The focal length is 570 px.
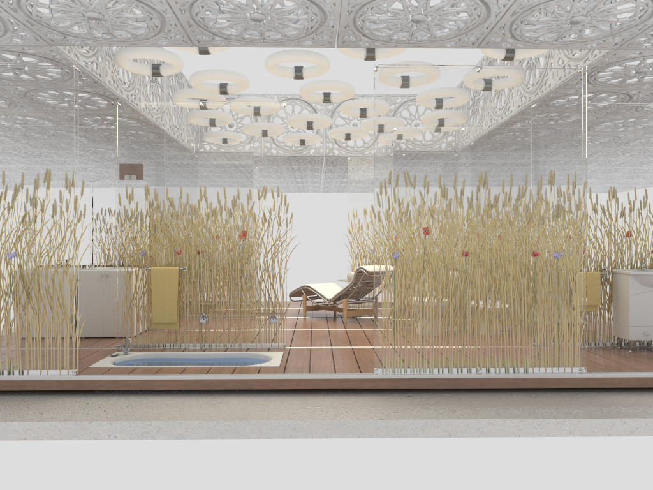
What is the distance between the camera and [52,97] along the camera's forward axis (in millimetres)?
4696

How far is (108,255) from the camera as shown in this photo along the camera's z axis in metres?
7.17

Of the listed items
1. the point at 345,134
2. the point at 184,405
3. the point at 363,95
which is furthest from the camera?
the point at 363,95

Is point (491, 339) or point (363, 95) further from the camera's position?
point (363, 95)

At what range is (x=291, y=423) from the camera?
406 centimetres

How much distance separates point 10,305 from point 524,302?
429 cm

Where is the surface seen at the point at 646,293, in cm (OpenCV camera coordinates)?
(325, 50, 574)

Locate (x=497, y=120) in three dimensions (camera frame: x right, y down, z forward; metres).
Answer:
(1.44, -1.05, 4.77)

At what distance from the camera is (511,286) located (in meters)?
4.77

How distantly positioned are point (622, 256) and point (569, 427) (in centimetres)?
269

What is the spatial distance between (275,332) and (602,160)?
3.94m

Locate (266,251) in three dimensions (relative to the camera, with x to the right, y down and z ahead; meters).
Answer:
(-0.64, 0.06, 5.98)

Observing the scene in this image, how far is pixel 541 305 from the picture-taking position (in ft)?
15.7

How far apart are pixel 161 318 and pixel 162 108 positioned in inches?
86.7

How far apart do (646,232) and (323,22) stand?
13.7ft

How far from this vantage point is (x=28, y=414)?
4.21 meters

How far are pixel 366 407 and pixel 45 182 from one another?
320 centimetres

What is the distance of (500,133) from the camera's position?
477cm

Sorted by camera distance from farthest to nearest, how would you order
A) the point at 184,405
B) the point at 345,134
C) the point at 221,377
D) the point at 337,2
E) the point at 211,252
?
the point at 345,134, the point at 211,252, the point at 221,377, the point at 184,405, the point at 337,2

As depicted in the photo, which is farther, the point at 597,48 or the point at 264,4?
the point at 597,48

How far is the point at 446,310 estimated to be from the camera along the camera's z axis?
4762 millimetres

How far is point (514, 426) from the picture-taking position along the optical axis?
409cm

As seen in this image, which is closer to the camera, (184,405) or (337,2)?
(337,2)
